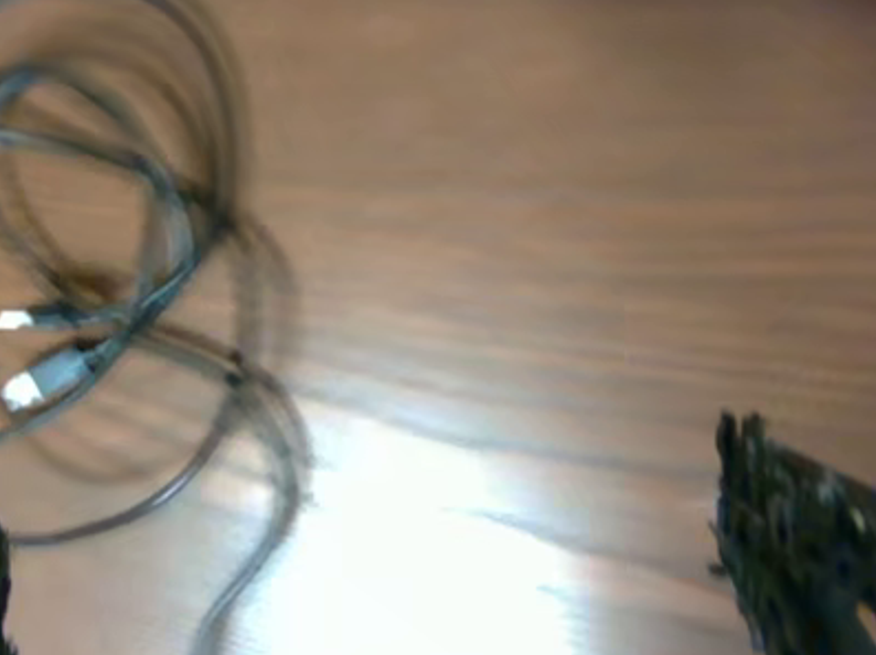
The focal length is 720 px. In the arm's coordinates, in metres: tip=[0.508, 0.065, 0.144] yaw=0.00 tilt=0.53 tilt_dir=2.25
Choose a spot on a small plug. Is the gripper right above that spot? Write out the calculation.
Small plug: at (56, 376)
Where the gripper would land: (496, 360)
Gap right in the image ≈ -0.181 m
Gap up in the image ≈ -0.018 m
Image right, in the arm's axes = (cos(yaw), sin(yaw)) = (cos(0.00), sin(0.00)) = (1.000, 0.000)
Image up, in the arm's axes = (-sin(yaw), cos(yaw)) = (0.000, 1.000)
Move = gap right * image right + gap up * image up = -0.181 * (1.000, 0.000) + (-0.018) * (0.000, 1.000) = (-0.181, -0.018) m
Target = tip + move = (0.508, 0.065) + (-0.181, -0.018) = (0.327, 0.047) m
Distance to move = sqrt((-0.181)^2 + (-0.018)^2) = 0.182 m
Lined up (within 0.02 m)? 0.182 >= 0.02, so no
